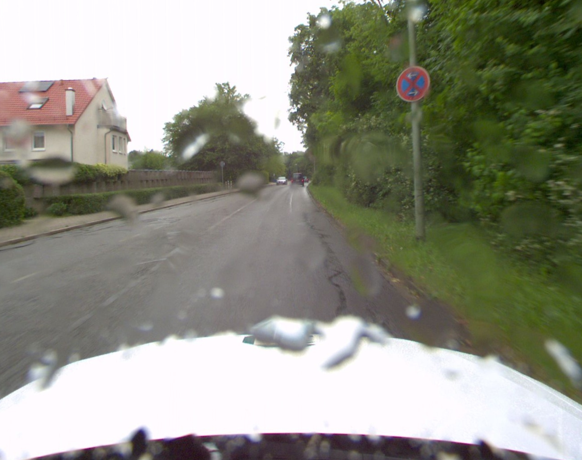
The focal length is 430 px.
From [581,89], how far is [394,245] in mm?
4021

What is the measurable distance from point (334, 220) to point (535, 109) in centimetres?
911

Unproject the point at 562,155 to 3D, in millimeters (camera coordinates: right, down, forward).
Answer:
(2642, -734, 4292)

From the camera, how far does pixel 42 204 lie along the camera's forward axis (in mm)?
18235

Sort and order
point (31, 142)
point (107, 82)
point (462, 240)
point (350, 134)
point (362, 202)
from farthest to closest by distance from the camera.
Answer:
point (107, 82) → point (31, 142) → point (350, 134) → point (362, 202) → point (462, 240)

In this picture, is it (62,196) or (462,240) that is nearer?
(462,240)

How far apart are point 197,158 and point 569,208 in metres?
54.6

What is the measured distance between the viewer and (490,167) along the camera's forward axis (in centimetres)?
615

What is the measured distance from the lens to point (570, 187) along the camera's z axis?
4547 mm

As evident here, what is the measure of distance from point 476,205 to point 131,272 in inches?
201

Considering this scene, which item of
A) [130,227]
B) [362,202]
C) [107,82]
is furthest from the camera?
[107,82]

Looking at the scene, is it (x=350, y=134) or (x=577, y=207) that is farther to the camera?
(x=350, y=134)

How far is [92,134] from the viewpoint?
106 feet

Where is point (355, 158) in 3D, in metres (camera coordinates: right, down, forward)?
(2.13, -2.40, 14.33)

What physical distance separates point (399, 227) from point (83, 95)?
31.2m

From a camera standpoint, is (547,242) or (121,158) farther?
(121,158)

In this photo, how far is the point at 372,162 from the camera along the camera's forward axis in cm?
1156

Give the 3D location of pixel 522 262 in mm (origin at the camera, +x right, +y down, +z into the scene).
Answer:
(2781, 359, 5457)

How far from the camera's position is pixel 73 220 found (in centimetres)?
1579

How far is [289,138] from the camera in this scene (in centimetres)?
4407

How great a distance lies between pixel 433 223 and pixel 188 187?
27.7 metres

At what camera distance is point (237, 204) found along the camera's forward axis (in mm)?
21147

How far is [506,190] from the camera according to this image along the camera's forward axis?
5271mm
